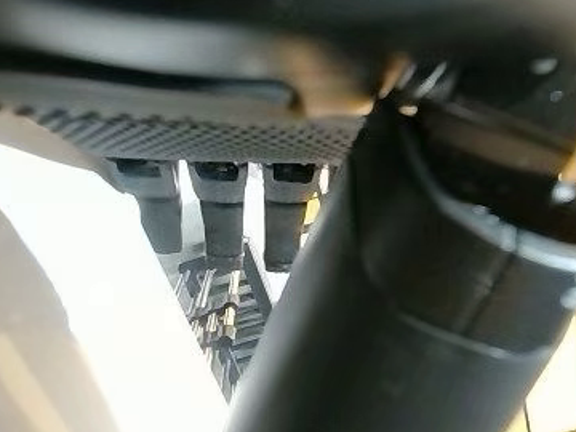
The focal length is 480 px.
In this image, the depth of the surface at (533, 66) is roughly 54 millimetres.
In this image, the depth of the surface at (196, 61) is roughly 56 millimetres.
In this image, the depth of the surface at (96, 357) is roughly 107 millimetres.
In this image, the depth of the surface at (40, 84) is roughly 60 millimetres.
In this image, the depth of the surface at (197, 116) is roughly 69 millimetres.
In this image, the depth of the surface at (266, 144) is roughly 79 millimetres.
